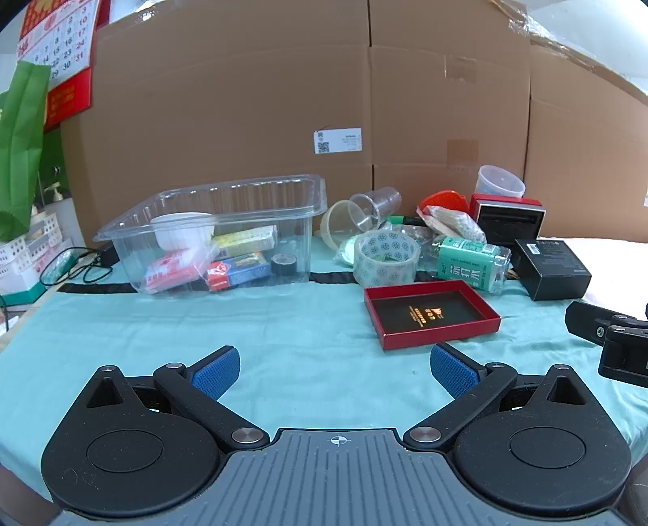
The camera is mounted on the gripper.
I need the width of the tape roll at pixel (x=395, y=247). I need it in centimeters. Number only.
8.5
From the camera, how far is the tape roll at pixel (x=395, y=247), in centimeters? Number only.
44.6
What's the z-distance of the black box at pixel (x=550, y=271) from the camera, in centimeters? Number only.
34.2
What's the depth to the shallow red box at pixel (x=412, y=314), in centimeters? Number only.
34.3
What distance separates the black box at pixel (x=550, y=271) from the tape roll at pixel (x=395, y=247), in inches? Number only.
9.2
